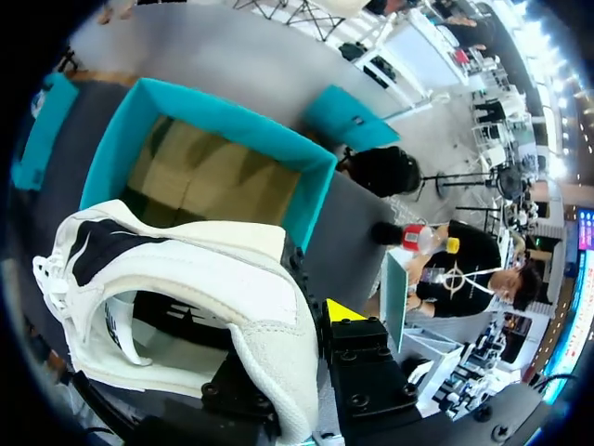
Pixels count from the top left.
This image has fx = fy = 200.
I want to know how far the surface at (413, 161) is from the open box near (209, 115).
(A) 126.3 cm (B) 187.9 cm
(A) 126.3 cm
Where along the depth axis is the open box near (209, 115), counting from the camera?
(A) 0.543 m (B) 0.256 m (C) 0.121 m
(B) 0.256 m
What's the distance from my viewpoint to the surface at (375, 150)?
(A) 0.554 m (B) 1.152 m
(B) 1.152 m
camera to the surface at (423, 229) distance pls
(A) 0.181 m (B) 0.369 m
(B) 0.369 m
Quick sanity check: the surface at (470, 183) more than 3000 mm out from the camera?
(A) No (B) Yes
(A) No
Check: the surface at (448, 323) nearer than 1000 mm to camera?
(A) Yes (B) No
(B) No
